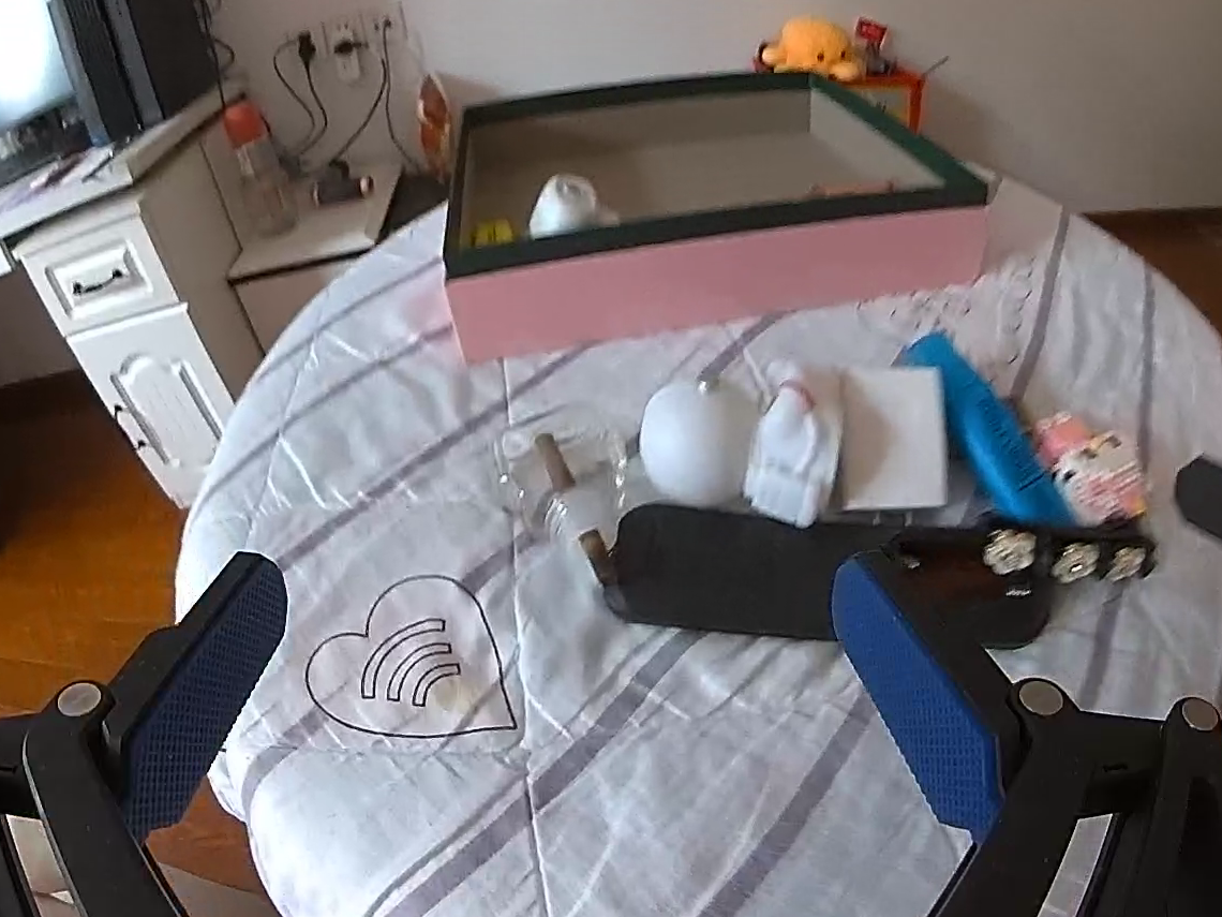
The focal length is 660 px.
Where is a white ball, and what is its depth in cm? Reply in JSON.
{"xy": [694, 439], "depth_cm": 20.2}
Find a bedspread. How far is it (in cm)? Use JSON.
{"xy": [570, 788], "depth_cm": 15.1}
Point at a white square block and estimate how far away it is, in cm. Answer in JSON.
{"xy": [897, 439], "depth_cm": 19.9}
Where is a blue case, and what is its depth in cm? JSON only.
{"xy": [994, 439], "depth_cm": 19.6}
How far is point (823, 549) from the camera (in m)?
0.19
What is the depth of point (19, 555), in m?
1.15
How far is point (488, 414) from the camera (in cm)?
27.5
